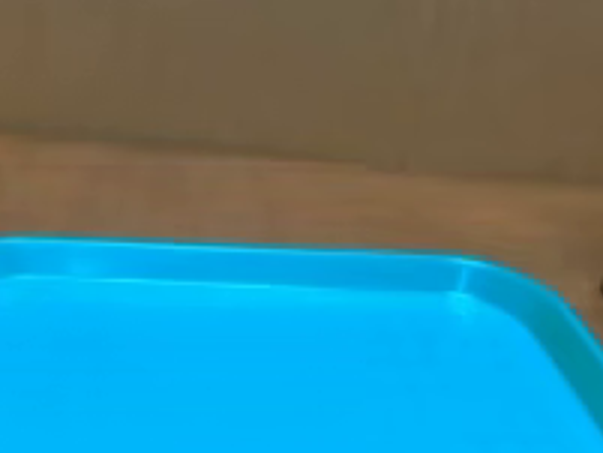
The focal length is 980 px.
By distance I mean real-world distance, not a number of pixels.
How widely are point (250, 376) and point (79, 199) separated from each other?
17.8cm

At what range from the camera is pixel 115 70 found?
23.05 inches

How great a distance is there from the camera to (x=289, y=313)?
1.478 feet

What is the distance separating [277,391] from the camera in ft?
1.302

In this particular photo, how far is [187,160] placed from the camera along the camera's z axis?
0.597 m

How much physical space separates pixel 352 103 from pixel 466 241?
0.390 feet

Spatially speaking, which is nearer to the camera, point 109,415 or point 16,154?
point 109,415

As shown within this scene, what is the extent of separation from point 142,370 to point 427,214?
0.247 m

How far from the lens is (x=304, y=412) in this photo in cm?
38.8

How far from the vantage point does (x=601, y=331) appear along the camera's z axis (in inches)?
19.74

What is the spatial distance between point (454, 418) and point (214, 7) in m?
0.293

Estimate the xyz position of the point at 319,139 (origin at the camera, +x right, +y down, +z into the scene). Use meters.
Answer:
(0.009, -0.054, 0.627)

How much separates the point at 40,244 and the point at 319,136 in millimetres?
234

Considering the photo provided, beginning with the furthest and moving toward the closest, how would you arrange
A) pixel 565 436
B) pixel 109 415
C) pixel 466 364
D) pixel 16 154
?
pixel 16 154
pixel 466 364
pixel 565 436
pixel 109 415

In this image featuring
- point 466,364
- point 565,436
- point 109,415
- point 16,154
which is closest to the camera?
point 109,415

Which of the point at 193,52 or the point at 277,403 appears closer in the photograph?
the point at 277,403

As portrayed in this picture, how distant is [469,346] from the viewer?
1.488 feet

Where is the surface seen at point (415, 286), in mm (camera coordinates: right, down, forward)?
(54, 30, 488)

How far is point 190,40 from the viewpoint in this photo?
584 millimetres

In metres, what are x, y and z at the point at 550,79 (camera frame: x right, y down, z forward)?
(0.151, -0.090, 0.632)

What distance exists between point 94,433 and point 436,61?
35.2cm

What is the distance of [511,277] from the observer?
1.612 feet
